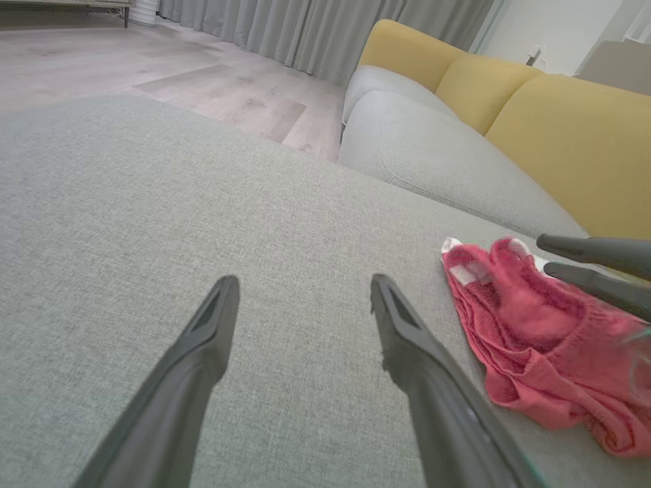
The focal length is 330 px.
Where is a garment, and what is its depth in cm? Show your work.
Location: (578, 360)
Edge pixels: (530, 417), (603, 302)
Size in pixels = sqrt((603 - 530)^2 + (417 - 302)^2) = 136 px
Actual size: about 8.5 cm
Depth = focal length * actual size / size in pixels = 330 * 8.5 / 136 = 20.6 cm
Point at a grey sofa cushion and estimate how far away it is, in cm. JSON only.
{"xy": [409, 144], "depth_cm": 75.9}
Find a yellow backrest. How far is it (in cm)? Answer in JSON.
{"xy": [630, 154], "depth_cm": 75.7}
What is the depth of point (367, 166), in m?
0.721
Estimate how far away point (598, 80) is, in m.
1.347
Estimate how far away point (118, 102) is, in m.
0.398
